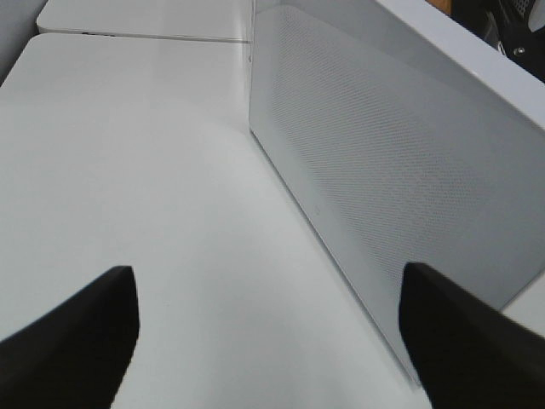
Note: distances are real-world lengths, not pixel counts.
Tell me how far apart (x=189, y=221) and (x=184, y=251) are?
3.6 centimetres

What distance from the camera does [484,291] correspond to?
9.40 inches

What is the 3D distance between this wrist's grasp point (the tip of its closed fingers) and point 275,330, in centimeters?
25.7

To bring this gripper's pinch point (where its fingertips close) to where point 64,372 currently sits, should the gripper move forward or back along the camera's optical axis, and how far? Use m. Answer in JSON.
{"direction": "back", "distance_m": 0.041}

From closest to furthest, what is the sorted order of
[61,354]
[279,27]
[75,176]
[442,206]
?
[61,354]
[442,206]
[279,27]
[75,176]

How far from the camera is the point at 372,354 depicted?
351mm

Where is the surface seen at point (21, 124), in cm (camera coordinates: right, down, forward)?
(-30.2, -7.4, 51.4)

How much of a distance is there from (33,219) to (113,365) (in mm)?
377

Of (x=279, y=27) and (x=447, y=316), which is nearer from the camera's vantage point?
(x=447, y=316)

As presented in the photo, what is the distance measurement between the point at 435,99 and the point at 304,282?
0.713ft

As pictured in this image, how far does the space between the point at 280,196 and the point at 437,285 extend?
36.0cm

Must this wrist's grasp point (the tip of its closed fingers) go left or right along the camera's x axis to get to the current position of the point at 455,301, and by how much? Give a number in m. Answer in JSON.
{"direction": "right", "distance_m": 0.041}

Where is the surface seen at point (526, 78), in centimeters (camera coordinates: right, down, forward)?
(12.6, -5.3, 21.0)

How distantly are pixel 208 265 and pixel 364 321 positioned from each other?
0.150m

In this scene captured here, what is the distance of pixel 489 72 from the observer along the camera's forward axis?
21.1 centimetres

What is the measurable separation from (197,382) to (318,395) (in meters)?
0.094

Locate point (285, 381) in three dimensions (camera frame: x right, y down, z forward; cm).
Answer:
(1.2, 15.4, 33.4)

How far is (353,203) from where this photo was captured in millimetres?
346

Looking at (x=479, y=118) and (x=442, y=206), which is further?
(x=442, y=206)

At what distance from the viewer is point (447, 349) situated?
0.312 ft

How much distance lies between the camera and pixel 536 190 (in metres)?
0.196

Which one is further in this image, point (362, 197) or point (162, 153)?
point (162, 153)

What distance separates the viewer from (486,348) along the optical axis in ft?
0.260

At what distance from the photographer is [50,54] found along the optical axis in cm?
61.6

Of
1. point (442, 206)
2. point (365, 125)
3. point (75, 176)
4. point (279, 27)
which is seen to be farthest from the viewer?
point (75, 176)

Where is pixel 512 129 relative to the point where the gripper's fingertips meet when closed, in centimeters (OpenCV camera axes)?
(11.3, -5.8, 7.8)

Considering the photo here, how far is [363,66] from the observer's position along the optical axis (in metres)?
0.287
